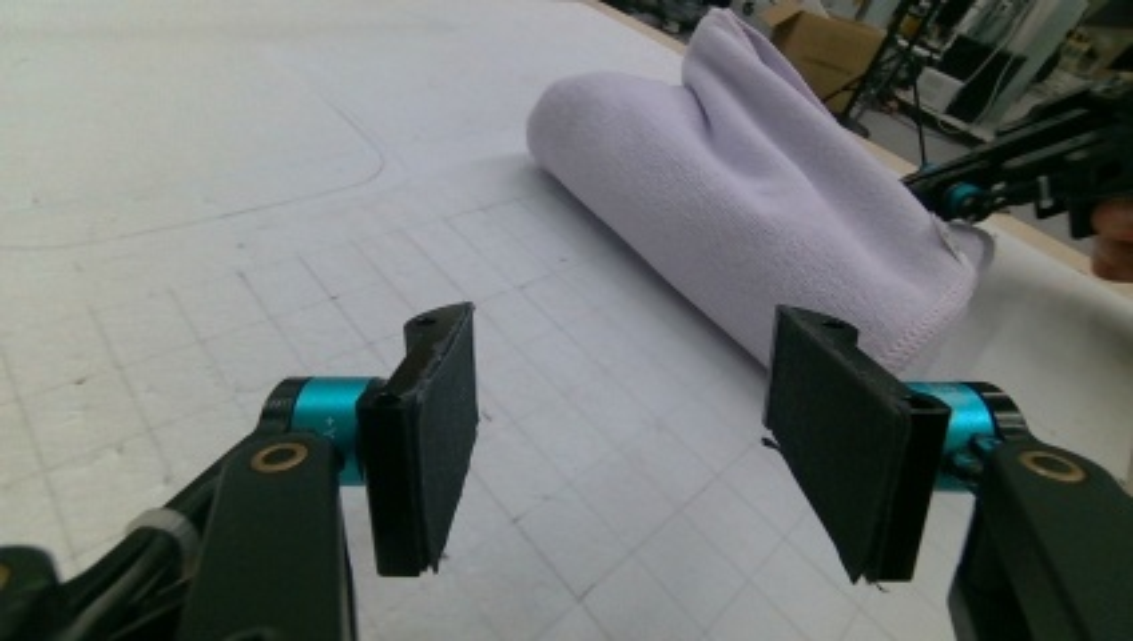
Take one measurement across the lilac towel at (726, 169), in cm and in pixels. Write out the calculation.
True size ≈ 16.4 cm
Edge pixels: (621, 75), (922, 344)
Size in the image = √((922 − 621)² + (344 − 75)²) = 404 px
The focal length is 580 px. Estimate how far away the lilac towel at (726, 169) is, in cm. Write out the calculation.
Depth = focal length × true size / size in the image = 580 × 16.4 / 404 = 23.5 cm
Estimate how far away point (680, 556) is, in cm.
15.0
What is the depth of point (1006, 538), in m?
0.060
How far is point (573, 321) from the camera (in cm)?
20.8
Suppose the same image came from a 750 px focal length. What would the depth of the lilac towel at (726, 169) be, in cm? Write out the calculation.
Depth = focal length × true size / size in the image = 750 × 16.4 / 404 = 30.4 cm
